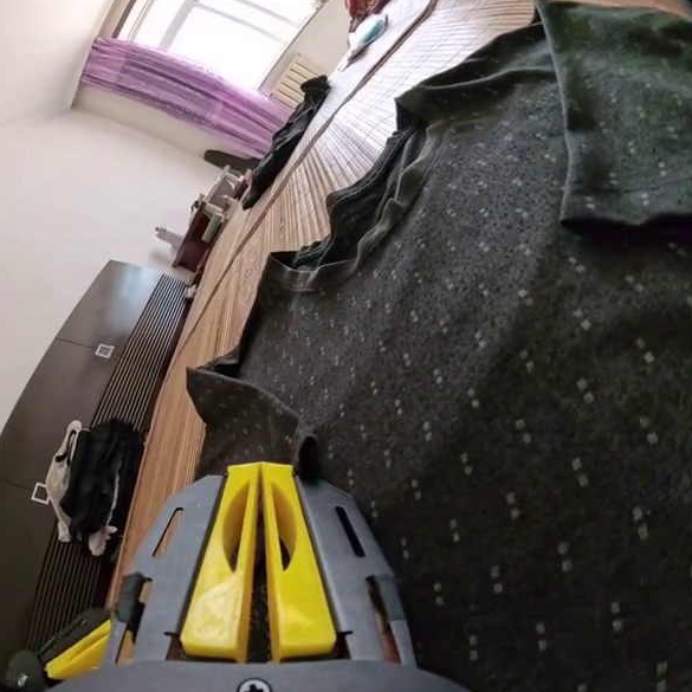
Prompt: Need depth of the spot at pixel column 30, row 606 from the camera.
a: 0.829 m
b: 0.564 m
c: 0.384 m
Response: b

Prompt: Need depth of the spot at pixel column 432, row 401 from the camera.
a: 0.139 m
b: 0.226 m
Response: a

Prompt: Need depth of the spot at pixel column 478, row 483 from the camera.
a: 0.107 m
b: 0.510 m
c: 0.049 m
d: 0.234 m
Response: a

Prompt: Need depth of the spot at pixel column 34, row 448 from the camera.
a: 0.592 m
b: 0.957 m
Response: b

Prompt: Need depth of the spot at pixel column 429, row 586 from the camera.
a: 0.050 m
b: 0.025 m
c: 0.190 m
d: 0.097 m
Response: d

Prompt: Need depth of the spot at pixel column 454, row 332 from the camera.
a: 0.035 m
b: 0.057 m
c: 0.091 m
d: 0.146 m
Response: d

